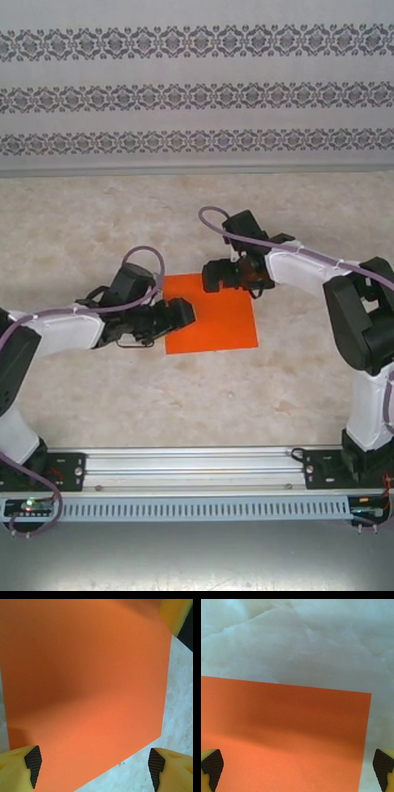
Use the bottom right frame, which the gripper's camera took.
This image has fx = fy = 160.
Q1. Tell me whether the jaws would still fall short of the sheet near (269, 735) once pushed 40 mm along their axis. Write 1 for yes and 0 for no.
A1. 0

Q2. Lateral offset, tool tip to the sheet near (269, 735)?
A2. left 21 mm

